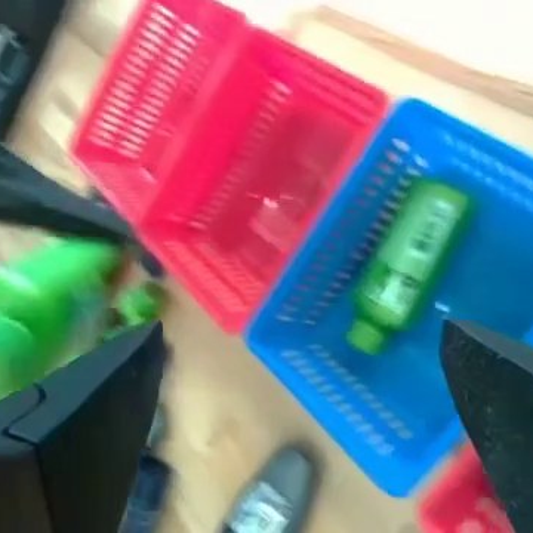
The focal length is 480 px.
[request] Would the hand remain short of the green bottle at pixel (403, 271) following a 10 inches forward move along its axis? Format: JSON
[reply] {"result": false}
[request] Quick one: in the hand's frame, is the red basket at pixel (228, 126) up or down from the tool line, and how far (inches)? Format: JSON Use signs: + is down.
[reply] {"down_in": -1.1}
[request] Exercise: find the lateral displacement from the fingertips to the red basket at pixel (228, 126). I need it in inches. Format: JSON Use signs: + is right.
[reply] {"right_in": -1.5}
